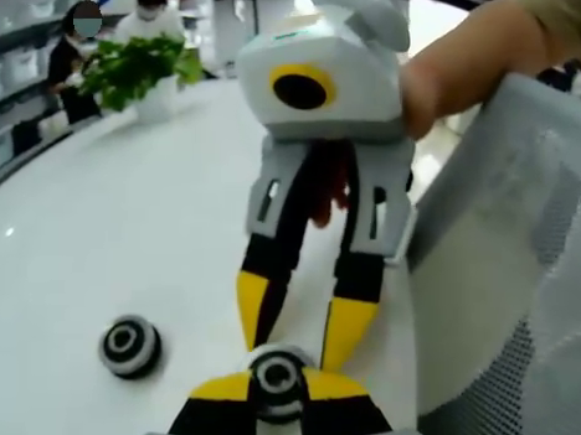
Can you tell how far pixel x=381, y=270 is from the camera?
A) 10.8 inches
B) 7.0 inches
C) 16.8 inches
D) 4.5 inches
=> D
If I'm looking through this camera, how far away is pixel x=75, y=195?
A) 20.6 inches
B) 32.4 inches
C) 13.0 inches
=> C
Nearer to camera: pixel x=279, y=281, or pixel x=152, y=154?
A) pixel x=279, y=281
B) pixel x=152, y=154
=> A
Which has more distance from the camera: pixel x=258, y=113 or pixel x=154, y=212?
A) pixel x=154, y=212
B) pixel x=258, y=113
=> A
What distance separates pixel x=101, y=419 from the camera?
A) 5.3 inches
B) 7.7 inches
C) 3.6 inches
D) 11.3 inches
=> C
